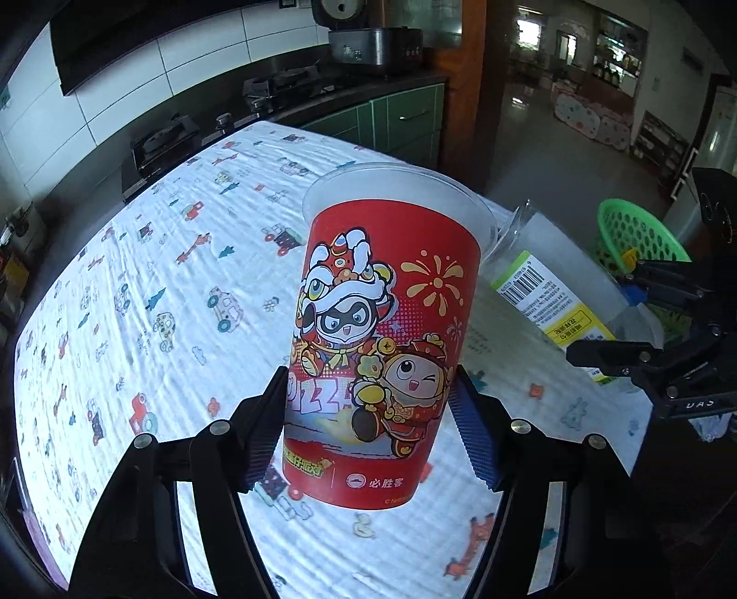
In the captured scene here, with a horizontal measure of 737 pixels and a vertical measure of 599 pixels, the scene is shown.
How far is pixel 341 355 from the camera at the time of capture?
8.6 cm

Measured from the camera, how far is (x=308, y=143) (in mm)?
404

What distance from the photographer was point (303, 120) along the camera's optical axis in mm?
604

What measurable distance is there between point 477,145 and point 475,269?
121.6 cm

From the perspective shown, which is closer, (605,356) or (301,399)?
(301,399)

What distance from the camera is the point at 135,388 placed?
0.186m

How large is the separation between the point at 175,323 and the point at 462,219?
25.9 centimetres

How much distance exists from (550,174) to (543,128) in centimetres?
123.7

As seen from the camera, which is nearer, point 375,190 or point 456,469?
point 375,190

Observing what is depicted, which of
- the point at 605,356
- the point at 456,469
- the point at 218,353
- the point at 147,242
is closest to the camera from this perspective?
the point at 605,356

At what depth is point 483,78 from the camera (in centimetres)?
77.1

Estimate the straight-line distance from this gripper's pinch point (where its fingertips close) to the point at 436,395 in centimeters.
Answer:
4.6

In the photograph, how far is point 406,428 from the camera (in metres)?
0.085

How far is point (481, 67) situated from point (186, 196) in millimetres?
1038

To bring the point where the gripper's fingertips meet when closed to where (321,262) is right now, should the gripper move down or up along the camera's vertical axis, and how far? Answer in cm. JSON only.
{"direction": "up", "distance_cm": 4.7}

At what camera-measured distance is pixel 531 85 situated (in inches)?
142.14

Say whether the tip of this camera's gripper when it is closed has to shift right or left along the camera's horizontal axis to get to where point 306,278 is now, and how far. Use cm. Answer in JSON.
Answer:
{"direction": "left", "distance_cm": 2.3}

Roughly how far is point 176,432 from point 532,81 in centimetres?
632.3

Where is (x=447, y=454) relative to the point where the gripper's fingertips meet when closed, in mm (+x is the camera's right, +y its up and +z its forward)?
(49, -66, 28)

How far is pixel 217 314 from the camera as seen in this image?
22.7 centimetres

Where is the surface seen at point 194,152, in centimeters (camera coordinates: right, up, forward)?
(-39.5, 32.4, 48.6)

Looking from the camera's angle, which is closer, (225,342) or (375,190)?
(375,190)

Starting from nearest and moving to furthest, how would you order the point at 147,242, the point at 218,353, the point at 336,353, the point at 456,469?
the point at 336,353, the point at 456,469, the point at 218,353, the point at 147,242

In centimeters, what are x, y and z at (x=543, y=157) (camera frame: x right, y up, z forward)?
(148.1, 120.2, 189.5)

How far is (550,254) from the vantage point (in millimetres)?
121

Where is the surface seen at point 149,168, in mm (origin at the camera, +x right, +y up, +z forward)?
(-561, 325, 497)

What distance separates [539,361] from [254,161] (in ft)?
1.501
